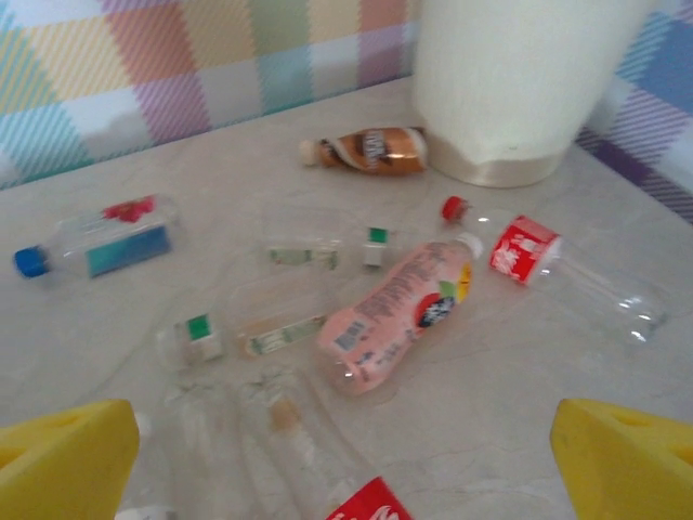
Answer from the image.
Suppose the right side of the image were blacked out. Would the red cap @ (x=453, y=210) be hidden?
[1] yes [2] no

1

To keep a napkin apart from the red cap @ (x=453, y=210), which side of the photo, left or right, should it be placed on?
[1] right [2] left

2

